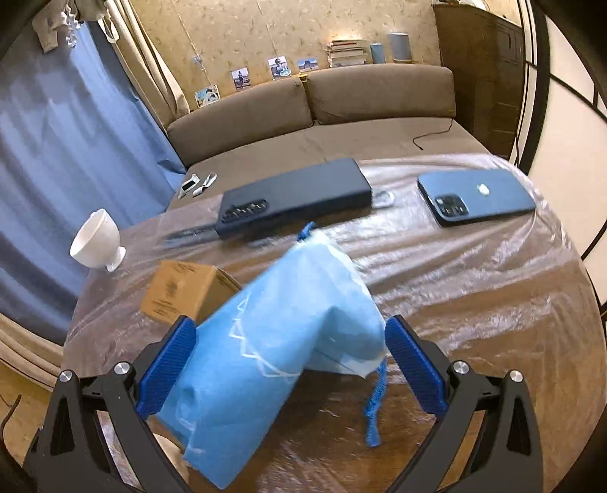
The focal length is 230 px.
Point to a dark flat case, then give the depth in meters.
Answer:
(295, 197), 0.217 meters

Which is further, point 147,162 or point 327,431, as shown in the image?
point 147,162

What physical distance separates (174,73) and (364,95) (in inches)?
52.29

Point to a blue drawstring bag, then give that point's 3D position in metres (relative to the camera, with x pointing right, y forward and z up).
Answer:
(288, 349), at (-0.002, 0.089, -0.037)

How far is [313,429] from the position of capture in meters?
0.115

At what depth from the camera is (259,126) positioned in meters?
1.282

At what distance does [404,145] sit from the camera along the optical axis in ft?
3.222

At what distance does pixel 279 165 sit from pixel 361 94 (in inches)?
26.60

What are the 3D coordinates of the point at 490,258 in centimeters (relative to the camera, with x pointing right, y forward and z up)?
(16.1, 14.0, -0.2)

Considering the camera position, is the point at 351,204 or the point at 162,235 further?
the point at 162,235

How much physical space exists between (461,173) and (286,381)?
258 millimetres

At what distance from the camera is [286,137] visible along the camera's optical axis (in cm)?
129.0

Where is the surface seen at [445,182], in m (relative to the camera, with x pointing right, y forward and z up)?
(0.155, 0.192, 0.074)

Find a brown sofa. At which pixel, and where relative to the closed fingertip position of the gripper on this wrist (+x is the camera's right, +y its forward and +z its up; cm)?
(341, 102), offset (28.4, 101.2, 94.2)

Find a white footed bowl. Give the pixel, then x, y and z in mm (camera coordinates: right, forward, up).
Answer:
(97, 242), at (-261, 231, 18)

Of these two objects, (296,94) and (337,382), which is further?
(296,94)

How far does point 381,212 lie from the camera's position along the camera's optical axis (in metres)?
0.199

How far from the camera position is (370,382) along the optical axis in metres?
0.124

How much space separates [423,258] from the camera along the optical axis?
16.1cm

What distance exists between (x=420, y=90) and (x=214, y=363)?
159.3 centimetres

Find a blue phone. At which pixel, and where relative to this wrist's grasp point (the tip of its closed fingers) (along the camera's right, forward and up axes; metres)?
[478,197], offset (0.181, 0.041, 0.094)

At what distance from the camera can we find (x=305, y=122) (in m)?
1.266
